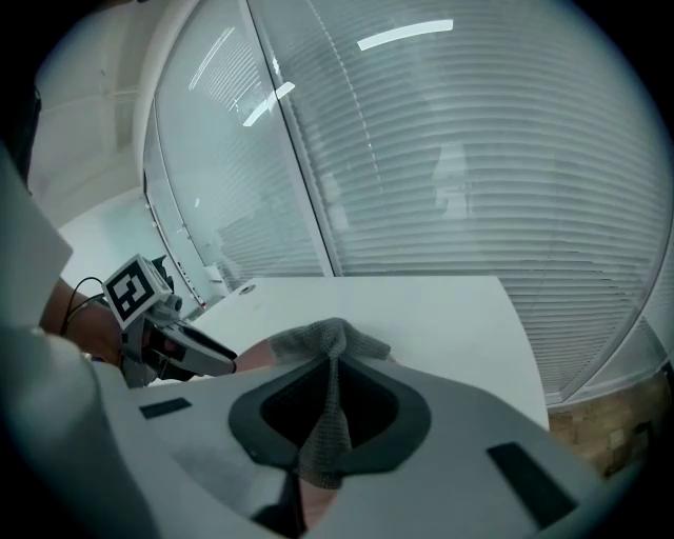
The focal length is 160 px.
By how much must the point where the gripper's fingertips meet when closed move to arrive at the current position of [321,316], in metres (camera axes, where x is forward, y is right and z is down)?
(0.189, -0.024, 0.033)

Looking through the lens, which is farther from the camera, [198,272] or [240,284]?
[198,272]

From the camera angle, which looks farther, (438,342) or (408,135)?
(408,135)

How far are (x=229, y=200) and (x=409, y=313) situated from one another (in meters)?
0.667

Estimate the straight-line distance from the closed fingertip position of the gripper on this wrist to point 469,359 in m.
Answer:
0.171

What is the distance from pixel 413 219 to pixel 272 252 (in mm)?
450

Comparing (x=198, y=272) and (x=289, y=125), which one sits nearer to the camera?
(x=289, y=125)

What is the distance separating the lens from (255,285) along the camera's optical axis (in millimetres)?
524

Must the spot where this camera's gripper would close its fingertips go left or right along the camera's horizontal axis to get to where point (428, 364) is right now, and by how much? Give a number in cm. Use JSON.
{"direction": "right", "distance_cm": 11.3}

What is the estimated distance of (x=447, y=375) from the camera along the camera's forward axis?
0.451 ft

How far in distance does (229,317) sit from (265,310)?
0.424 ft

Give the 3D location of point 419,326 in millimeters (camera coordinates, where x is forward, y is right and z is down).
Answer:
(208, 117, 80)

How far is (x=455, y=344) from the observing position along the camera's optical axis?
16.3 cm

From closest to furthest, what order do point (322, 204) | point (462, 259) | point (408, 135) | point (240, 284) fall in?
point (408, 135), point (462, 259), point (322, 204), point (240, 284)

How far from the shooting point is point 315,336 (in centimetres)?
11.3

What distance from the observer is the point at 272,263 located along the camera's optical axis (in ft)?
1.849

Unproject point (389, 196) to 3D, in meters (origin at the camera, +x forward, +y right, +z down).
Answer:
(0.293, 0.102, -0.150)

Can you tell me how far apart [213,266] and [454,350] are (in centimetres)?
104.2

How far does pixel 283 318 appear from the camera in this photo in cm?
32.3

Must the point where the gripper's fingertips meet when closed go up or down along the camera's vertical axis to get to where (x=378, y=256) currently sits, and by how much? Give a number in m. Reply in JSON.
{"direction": "up", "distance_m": 0.089}

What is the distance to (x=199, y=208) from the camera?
0.621 meters

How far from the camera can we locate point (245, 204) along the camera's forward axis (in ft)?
1.551

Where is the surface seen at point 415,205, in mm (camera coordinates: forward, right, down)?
(279, 150, -127)

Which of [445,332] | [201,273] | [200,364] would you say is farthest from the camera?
[201,273]

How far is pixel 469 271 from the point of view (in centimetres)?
28.3

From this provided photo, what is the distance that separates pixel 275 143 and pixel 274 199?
5.94 inches

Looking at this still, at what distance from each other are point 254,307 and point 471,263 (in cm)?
52.7
